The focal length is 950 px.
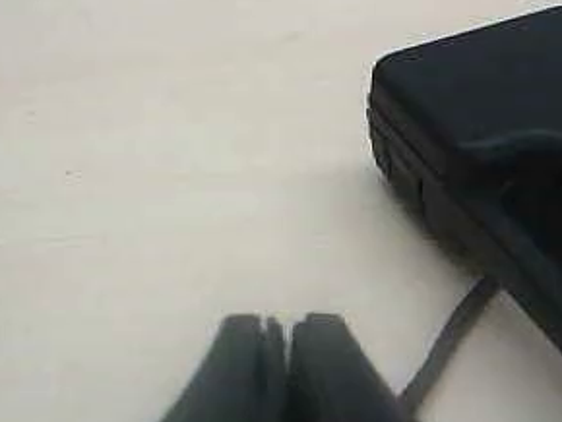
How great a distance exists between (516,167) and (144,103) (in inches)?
9.51

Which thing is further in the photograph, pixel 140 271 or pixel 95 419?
pixel 140 271

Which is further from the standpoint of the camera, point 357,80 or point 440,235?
point 357,80

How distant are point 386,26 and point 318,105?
0.098m

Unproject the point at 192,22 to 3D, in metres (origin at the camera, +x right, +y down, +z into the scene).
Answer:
(-0.057, -0.122, 0.613)

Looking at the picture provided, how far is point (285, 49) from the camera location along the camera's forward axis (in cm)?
57.0

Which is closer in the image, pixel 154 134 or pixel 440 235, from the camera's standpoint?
pixel 440 235

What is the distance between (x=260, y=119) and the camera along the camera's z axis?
0.511 m

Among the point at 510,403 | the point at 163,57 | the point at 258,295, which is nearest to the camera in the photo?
the point at 510,403

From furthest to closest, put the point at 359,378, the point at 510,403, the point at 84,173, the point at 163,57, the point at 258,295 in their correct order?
the point at 163,57, the point at 84,173, the point at 258,295, the point at 510,403, the point at 359,378

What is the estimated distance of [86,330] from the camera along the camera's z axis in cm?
39.5

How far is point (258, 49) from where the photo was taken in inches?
22.58

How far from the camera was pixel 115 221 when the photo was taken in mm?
451

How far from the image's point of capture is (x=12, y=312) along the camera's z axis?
0.407 m

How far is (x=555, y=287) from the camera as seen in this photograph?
1.078 ft

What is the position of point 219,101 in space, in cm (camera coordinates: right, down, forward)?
(-3.4, -6.1, 53.0)

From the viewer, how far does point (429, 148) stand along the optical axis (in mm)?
384

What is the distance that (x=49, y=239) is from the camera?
445mm

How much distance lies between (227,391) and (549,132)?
11.74 inches

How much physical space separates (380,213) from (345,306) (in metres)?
0.062

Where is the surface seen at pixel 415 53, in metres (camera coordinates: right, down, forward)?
(0.061, -0.071, 0.425)

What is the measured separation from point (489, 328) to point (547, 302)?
1.83 inches

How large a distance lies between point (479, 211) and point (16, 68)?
0.333m
